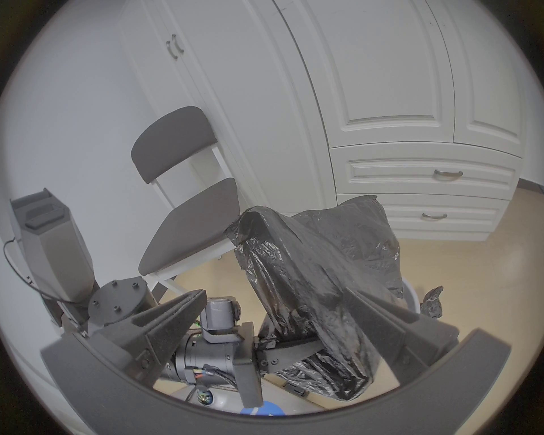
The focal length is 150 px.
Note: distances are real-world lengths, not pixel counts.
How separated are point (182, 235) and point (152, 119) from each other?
0.783 metres

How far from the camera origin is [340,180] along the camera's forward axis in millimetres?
491

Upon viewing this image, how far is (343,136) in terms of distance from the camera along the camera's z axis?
0.382 m

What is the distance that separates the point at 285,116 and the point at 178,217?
0.519m

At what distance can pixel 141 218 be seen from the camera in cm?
70.1

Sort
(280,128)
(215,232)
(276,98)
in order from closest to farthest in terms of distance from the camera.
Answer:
(215,232), (276,98), (280,128)

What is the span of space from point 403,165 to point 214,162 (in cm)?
78.8

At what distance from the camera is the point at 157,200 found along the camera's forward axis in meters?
0.788

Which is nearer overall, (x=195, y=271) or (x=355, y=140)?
(x=355, y=140)

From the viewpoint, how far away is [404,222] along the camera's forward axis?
1.554 feet

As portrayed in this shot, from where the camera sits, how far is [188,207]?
0.527 m

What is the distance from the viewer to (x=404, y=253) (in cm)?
48.9

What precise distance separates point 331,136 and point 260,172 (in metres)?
0.332

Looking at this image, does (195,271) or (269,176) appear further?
(195,271)

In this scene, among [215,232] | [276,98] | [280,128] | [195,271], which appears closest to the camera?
[215,232]

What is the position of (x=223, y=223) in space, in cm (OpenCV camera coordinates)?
(-11.8, 1.2, 35.3)

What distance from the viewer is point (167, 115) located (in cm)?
43.8

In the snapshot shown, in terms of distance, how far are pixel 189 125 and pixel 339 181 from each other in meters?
0.624

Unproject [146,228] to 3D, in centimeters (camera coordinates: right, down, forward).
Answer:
(-76.8, 6.2, 73.1)

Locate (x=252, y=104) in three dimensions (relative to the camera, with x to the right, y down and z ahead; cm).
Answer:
(-6.6, -38.2, 41.4)

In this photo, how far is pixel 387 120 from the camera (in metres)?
0.288

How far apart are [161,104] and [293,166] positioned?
76.8cm

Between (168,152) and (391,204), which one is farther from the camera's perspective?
(168,152)
